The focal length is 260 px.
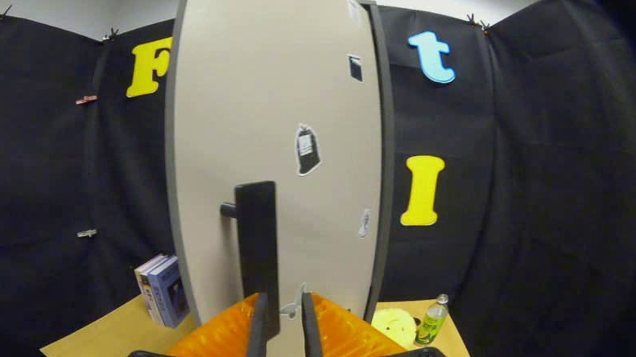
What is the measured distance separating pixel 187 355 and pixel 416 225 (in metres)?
1.028

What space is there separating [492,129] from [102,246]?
5.816 feet

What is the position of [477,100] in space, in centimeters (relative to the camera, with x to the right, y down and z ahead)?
(67.3, -37.0, 90.7)

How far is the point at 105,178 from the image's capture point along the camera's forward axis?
85.3 centimetres

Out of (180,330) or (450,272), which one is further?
(450,272)

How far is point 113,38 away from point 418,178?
61.67 inches

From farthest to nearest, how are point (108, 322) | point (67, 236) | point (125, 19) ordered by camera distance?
point (125, 19), point (67, 236), point (108, 322)

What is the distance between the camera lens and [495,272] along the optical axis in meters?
0.879

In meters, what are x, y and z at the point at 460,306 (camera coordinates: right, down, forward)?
(0.689, 0.670, 0.960)

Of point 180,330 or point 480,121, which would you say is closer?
point 180,330

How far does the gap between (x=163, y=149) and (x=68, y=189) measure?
0.459 metres

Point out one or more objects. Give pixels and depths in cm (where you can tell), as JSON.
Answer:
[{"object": "black vertical handle", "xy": [257, 245]}, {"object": "wooden table", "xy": [104, 350]}, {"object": "green bottle", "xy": [432, 322], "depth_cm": 54.0}]

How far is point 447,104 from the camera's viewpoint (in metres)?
0.922

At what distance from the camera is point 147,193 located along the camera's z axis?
89.3 centimetres

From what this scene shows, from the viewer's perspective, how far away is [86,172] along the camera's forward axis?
783 millimetres

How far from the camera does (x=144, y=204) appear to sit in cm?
89.3

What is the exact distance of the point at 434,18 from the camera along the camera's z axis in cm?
87.6

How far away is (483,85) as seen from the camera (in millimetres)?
896
